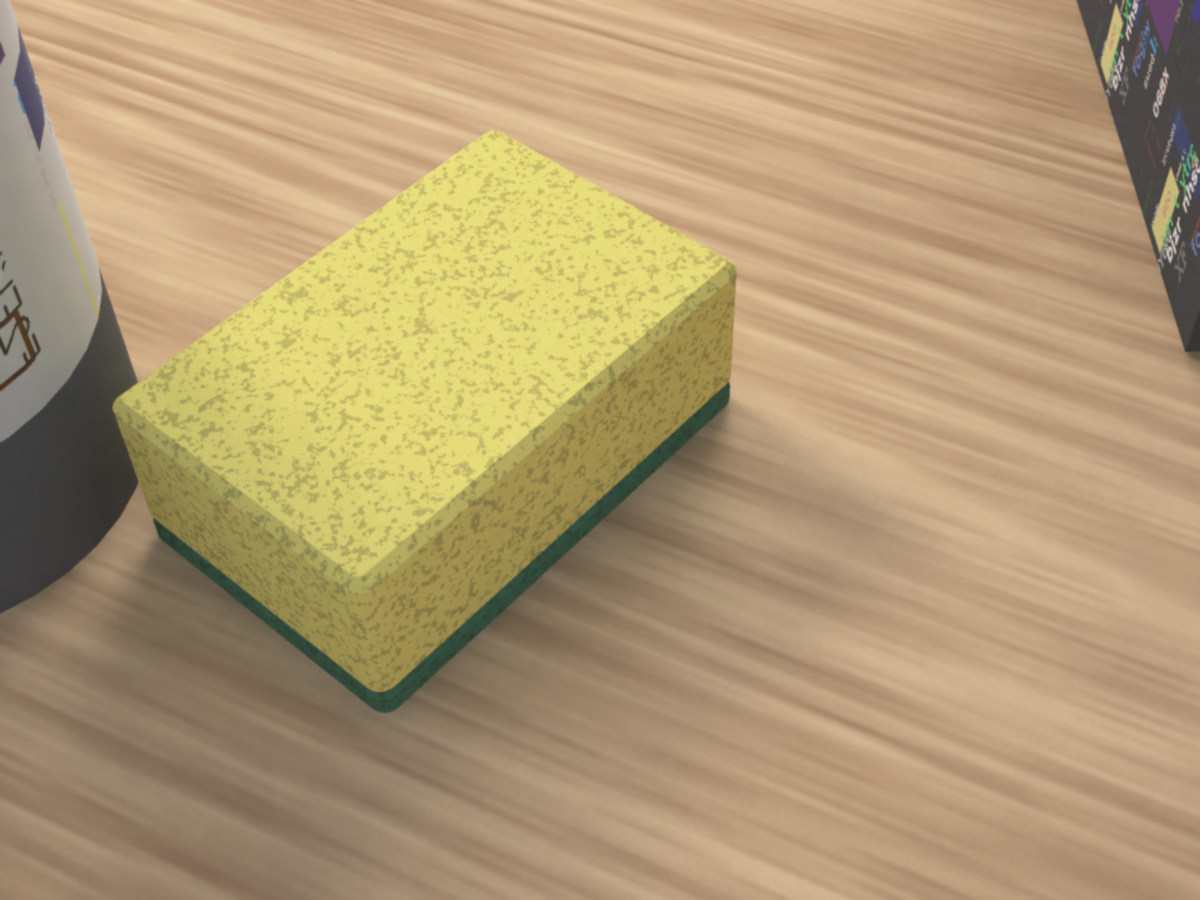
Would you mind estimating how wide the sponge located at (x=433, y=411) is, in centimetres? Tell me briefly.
About 7 centimetres, judging by the image.
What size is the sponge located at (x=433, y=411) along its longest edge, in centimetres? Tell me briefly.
I make the sponge located at (x=433, y=411) about 11 centimetres.
